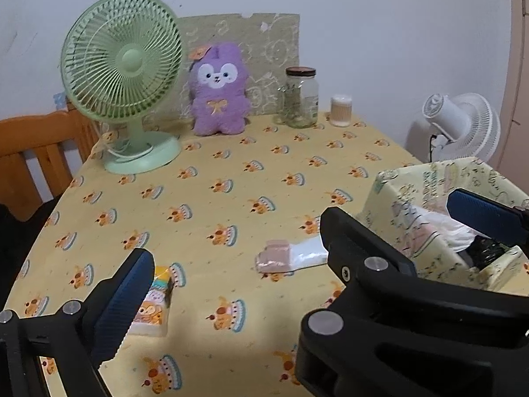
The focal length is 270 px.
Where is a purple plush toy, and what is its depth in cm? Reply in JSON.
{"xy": [217, 90], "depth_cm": 58.1}
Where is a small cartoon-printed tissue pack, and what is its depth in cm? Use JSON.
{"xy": [155, 303], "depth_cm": 22.0}
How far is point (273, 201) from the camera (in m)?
0.398
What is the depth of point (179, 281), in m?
0.273
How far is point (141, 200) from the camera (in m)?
0.403
